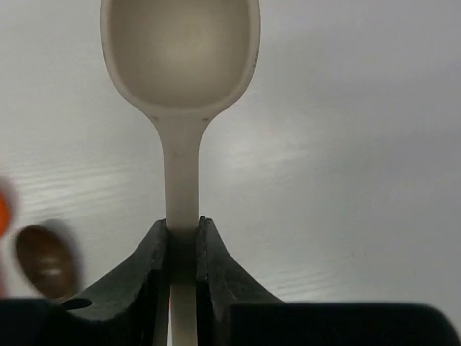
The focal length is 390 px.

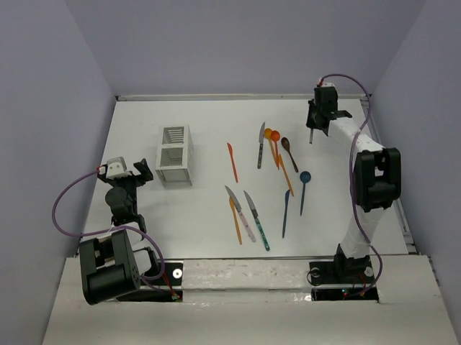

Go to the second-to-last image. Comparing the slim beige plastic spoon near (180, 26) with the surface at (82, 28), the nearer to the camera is the slim beige plastic spoon near (180, 26).
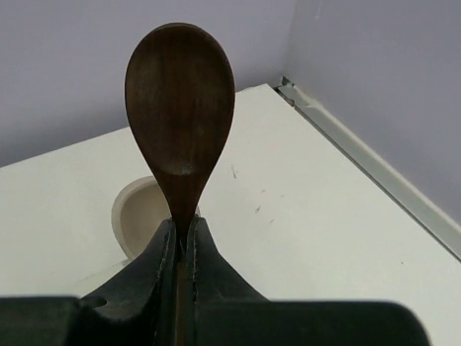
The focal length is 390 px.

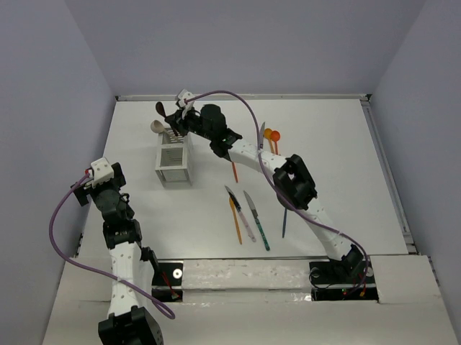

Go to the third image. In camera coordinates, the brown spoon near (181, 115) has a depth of 120 millimeters.
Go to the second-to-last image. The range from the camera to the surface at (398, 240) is 391 millimeters.
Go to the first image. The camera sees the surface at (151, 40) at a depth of 111 millimeters.
